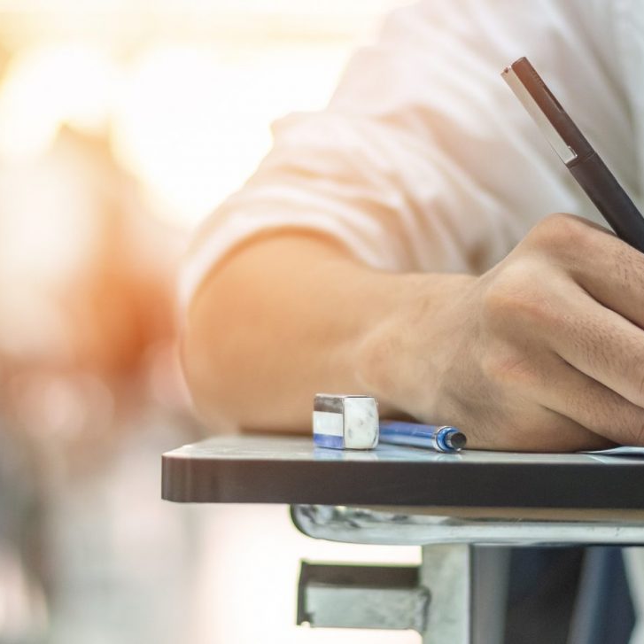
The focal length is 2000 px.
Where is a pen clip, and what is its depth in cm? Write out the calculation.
Pixel: (546, 110)
Endpoints: (512, 64), (578, 156)
Span in the image = sqrt((578 - 512)^2 + (156 - 64)^2) = 113 px
True span: about 3.3 cm
Distance from the camera = focal length * true span / span in the image = 2000 * 3.3 / 113 = 58.4 cm
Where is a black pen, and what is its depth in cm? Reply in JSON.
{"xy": [593, 177], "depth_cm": 59.1}
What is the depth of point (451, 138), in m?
0.886
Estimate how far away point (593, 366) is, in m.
0.589
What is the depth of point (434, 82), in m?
0.892
